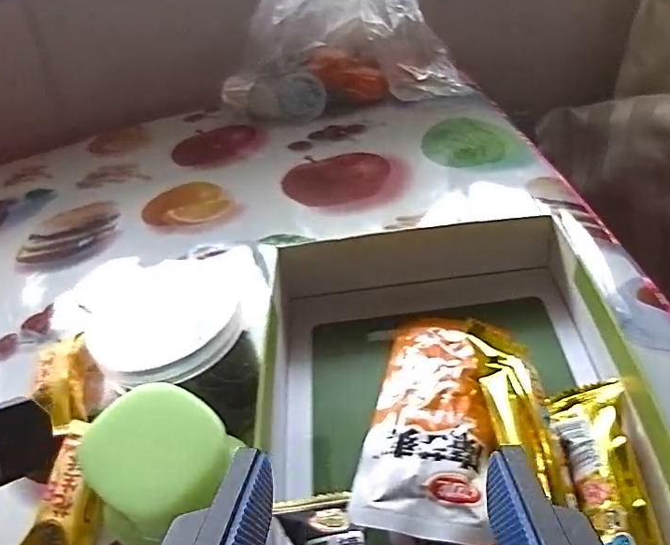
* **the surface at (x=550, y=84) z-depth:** 65.9 cm
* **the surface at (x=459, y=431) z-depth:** 21.3 cm
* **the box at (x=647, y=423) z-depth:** 18.9 cm
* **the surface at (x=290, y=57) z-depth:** 50.8 cm
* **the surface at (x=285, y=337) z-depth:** 27.9 cm
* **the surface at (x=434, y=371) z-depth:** 24.3 cm
